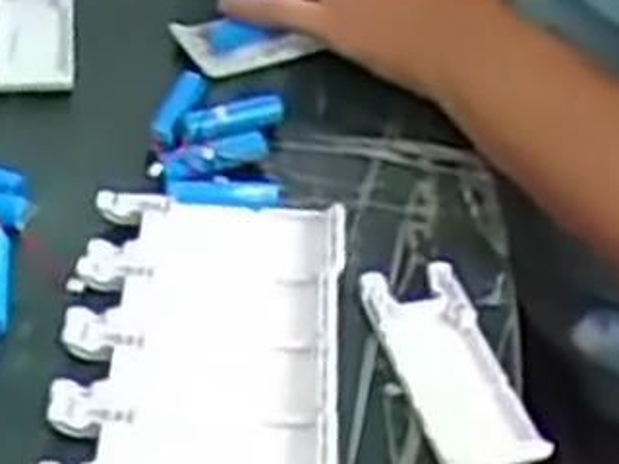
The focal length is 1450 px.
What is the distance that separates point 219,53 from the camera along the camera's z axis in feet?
2.40

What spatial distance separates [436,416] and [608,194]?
0.397 ft

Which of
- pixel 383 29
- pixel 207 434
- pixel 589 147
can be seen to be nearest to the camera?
pixel 207 434

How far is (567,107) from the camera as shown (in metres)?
0.64

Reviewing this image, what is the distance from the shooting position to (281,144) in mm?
678

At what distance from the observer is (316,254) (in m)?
0.62

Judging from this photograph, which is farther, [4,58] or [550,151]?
[4,58]

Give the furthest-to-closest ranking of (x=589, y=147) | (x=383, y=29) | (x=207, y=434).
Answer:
(x=383, y=29), (x=589, y=147), (x=207, y=434)

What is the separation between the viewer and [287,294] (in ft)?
1.98

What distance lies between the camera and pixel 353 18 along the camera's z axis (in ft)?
2.27

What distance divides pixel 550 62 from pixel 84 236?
0.22m

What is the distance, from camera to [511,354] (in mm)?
590

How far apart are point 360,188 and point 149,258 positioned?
110 mm

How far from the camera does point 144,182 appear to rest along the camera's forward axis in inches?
25.12

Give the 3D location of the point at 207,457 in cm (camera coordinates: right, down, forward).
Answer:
(-3.7, 8.2, 53.6)

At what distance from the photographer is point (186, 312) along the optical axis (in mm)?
591

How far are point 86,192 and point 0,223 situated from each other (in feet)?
0.13

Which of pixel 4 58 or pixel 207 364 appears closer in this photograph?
pixel 207 364

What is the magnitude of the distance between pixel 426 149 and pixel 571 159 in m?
0.09

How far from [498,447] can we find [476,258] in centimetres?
11.4

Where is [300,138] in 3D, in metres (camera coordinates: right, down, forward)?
(-0.004, -0.044, 0.686)

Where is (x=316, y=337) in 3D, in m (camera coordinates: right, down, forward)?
(0.003, 0.042, 0.575)
